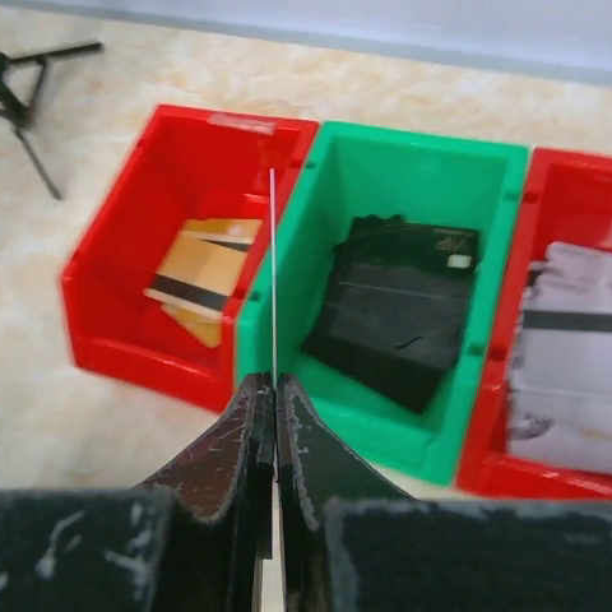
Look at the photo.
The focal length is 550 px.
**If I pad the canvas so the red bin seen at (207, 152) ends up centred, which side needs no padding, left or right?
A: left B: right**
B

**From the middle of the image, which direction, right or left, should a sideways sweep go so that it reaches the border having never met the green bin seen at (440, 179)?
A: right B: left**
B

